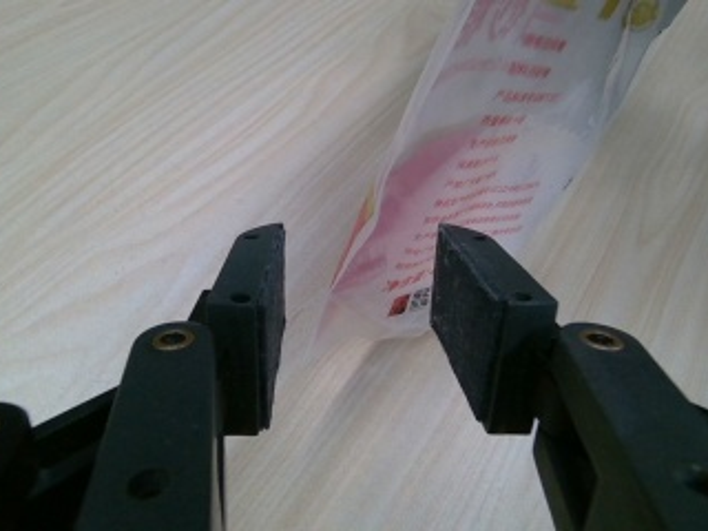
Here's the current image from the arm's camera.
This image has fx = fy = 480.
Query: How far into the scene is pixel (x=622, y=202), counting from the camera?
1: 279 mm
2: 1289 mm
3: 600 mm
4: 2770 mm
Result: 1
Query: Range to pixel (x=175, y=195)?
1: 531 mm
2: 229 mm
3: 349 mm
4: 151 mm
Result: 2
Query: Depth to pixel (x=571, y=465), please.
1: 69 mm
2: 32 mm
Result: 1
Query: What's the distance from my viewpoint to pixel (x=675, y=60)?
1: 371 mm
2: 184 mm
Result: 1
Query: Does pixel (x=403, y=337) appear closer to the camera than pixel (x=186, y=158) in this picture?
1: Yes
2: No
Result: 1
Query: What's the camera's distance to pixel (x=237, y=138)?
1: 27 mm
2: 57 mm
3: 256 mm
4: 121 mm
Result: 3
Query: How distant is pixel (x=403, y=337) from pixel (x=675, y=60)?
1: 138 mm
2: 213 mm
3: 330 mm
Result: 3
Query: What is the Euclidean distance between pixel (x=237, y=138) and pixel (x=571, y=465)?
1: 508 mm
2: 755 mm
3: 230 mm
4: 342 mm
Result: 3
